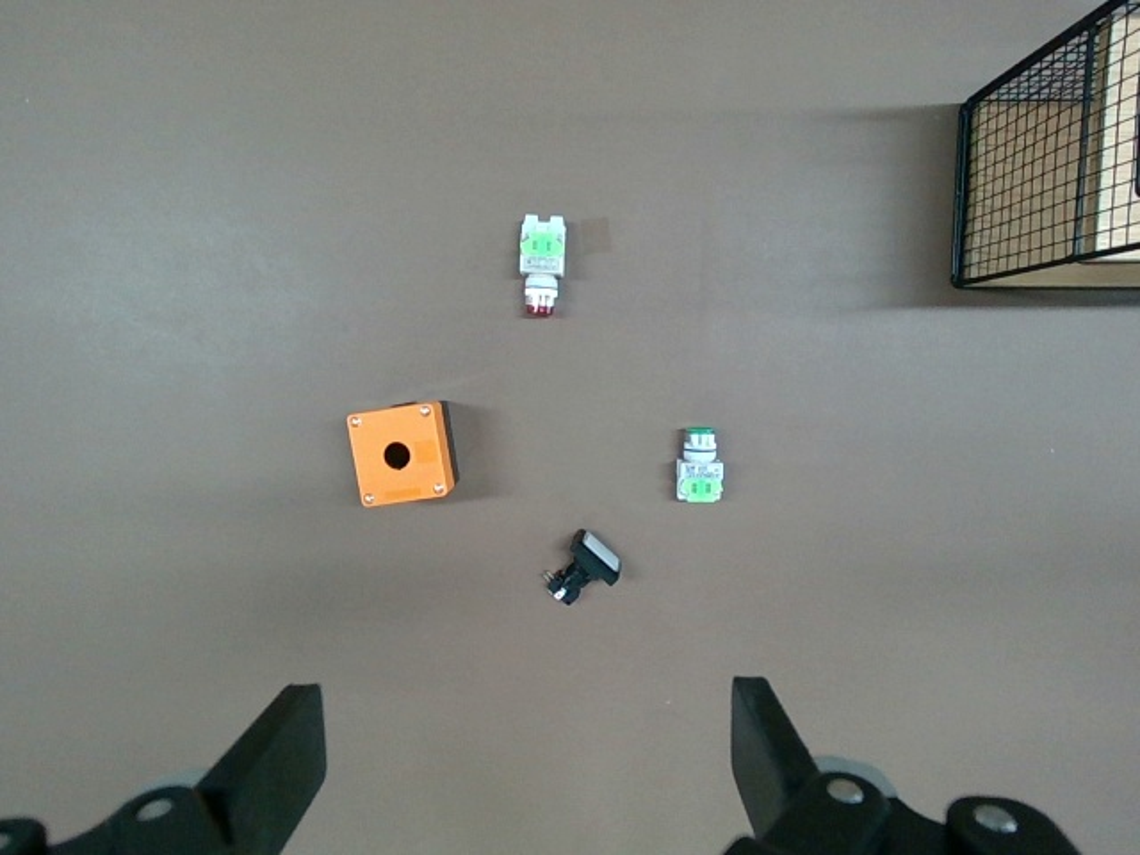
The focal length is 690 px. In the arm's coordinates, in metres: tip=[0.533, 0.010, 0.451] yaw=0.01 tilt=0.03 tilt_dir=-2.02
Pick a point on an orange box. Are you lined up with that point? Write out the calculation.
Orange box: pixel (401, 444)
Going straight down, the gripper lands at: (571, 446)
Gap right in the picture ≈ -0.136 m
Gap up in the picture ≈ 0.012 m
Picture right, in the arm's axes = (cos(yaw), sin(yaw)) = (cos(0.01), sin(0.01)) = (1.000, 0.010)
Picture up, in the arm's axes = (-sin(yaw), cos(yaw)) = (-0.010, 1.000)
Move = gap right × picture right + gap up × picture up = -0.136 × (1.000, 0.010) + 0.012 × (-0.010, 1.000) = (-0.136, 0.011) m
Goal = tip + move = (0.533, 0.010) + (-0.136, 0.011) = (0.397, 0.021) m
Length of the move = √((-0.136)² + 0.011²) = 0.136 m
Lined up (within 0.02 m)? 0.136 ≥ 0.02, so no
